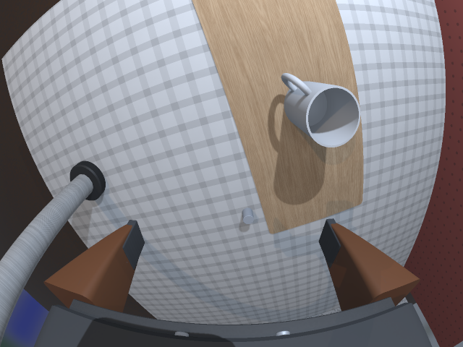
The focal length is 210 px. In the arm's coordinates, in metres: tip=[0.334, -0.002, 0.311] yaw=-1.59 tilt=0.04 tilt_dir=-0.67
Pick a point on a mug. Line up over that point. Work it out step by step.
Mug: at (325, 110)
Spot straight below the gripper: (227, 122)
Offset right in the picture ~ 0.176 m
Offset up in the picture ~ 0.028 m
Picture right, in the arm's axes = (cos(yaw), sin(yaw)) = (cos(-1.59), sin(-1.59)) = (-0.019, -1.000)
Picture up, in the arm's axes = (-sin(yaw), cos(yaw)) = (1.000, -0.019)
Move = offset right * picture right + offset up * picture up = 0.176 * (-0.019, -1.000) + 0.028 * (1.000, -0.019) = (0.025, -0.177) m
New position = tip + move = (0.334, -0.002) + (0.025, -0.177) = (0.359, -0.179) m
Length of the move = sqrt(0.025**2 + (-0.177)**2) = 0.179 m
Lined up already (within 0.02 m)? 0.179 >= 0.02, so no
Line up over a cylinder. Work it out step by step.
Cylinder: at (247, 215)
Spot straight below the gripper: (227, 122)
Offset right in the picture ~ 0.038 m
Offset up in the picture ~ -0.179 m
Picture right, in the arm's axes = (cos(yaw), sin(yaw)) = (cos(-1.59), sin(-1.59)) = (-0.019, -1.000)
Picture up, in the arm's axes = (-sin(yaw), cos(yaw)) = (1.000, -0.019)
Move = offset right * picture right + offset up * picture up = 0.038 * (-0.019, -1.000) + (-0.179) * (1.000, -0.019) = (-0.180, -0.035) m
New position = tip + move = (0.334, -0.002) + (-0.180, -0.035) = (0.154, -0.037) m
Length of the move = sqrt((-0.180)**2 + (-0.035)**2) = 0.183 m
Lined up already (within 0.02 m)? 0.183 >= 0.02, so no
